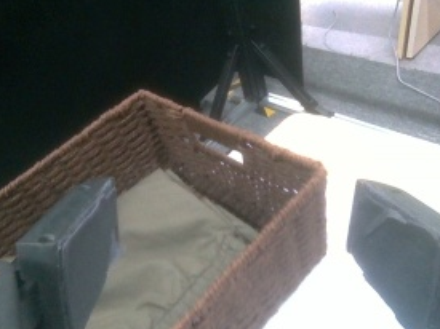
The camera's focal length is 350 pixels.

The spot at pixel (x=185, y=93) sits 4.6 feet from the camera.
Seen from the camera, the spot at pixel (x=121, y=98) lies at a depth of 4.0 feet.
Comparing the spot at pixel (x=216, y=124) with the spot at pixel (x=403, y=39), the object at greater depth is the spot at pixel (x=403, y=39).
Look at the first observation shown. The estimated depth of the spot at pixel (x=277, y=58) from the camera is 4.6 feet.
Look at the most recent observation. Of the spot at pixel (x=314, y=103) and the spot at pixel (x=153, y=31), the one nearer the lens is the spot at pixel (x=153, y=31).
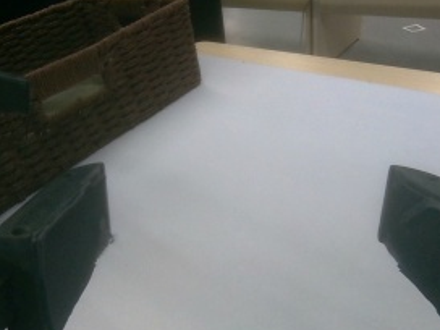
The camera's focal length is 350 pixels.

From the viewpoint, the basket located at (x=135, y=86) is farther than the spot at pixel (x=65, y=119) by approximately 0.2 feet.
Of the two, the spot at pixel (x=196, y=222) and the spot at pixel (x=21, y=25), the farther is the spot at pixel (x=21, y=25).
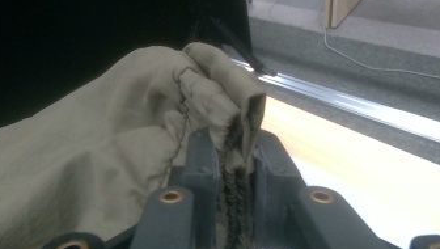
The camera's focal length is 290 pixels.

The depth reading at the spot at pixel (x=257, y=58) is 4.9 feet.
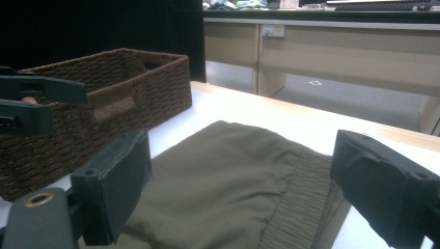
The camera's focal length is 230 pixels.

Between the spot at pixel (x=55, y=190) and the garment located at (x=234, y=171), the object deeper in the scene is the garment located at (x=234, y=171).
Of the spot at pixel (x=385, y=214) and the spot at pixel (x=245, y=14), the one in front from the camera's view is the spot at pixel (x=385, y=214).
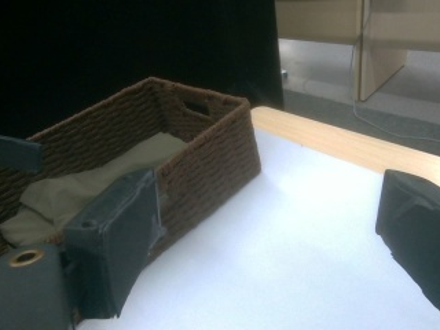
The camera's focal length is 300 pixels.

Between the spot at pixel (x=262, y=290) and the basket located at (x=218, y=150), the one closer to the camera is the spot at pixel (x=262, y=290).
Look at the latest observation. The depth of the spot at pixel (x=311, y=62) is 7.6 feet.
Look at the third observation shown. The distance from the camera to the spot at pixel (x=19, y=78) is 3.1 feet.
